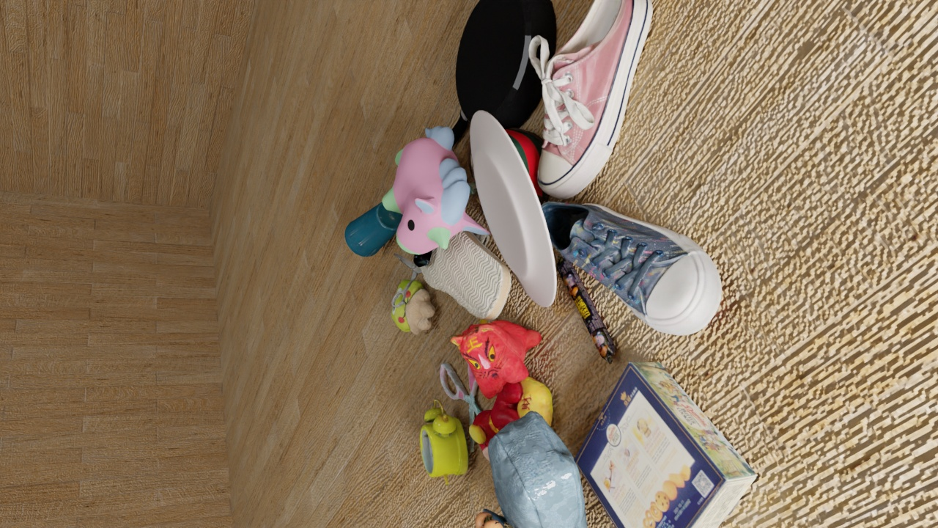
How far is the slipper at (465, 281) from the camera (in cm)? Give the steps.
Edges: (433, 250), (500, 314)
Real size parallel to the image plane ≈ 13.2 cm
Apparent size = √((500 - 433)² + (314 - 250)²) = 93 px
Focal length ≈ 670 px
Distance = focal length · real size / apparent size = 670 · 13.2 / 93 = 95.1 cm
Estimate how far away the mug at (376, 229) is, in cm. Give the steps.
Edges: (356, 254), (400, 213)
Real size parallel to the image plane ≈ 11.3 cm
Apparent size = √((400 - 356)² + (254 - 213)²) = 60 px
Distance = focal length · real size / apparent size = 670 · 11.3 / 60 = 126.2 cm
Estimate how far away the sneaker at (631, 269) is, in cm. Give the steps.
Edges: (547, 202), (704, 328)
Real size parallel to the image plane ≈ 19.6 cm
Apparent size = √((704 - 547)² + (328 - 202)²) = 201 px
Distance = focal length · real size / apparent size = 670 · 19.6 / 201 = 65.3 cm
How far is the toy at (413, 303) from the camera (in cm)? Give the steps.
Edges: (415, 279), (415, 334)
Real size parallel to the image plane ≈ 9.2 cm
Apparent size = 334 - 279 = 55 px
Distance = focal length · real size / apparent size = 670 · 9.2 / 55 = 112.1 cm
